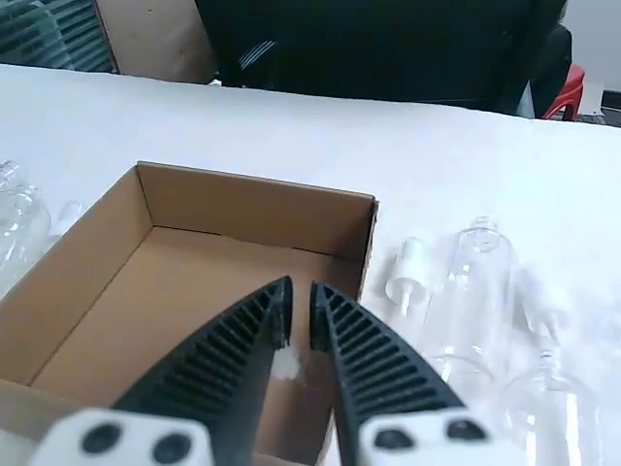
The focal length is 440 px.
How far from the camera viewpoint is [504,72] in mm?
591

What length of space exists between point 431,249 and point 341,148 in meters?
0.142

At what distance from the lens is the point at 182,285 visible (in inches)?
10.63

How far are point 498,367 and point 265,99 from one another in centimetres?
35.0

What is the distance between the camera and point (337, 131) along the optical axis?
0.415 meters

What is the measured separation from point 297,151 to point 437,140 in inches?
5.10

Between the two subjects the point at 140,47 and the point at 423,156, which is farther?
the point at 140,47

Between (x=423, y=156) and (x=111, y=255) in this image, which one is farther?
(x=423, y=156)

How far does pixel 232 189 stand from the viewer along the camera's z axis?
0.887ft

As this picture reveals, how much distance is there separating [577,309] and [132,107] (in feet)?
1.405

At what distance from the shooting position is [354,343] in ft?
0.346

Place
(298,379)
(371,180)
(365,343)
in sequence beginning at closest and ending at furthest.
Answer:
(365,343)
(298,379)
(371,180)

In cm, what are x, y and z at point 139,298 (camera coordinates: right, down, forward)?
(-10.8, 3.9, 26.2)

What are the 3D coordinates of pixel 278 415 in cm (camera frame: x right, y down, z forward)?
(-1.9, 8.7, 21.1)

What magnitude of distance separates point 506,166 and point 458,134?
0.061 meters

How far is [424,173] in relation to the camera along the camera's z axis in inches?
14.34

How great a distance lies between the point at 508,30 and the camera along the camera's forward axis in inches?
21.29

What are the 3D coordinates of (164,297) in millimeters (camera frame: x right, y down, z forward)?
(-93, 39, 263)

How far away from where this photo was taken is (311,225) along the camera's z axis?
27.5cm

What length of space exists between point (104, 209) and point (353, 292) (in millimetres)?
156

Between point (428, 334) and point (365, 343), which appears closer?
point (365, 343)

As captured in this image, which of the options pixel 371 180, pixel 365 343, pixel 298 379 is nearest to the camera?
pixel 365 343

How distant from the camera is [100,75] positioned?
50.5cm
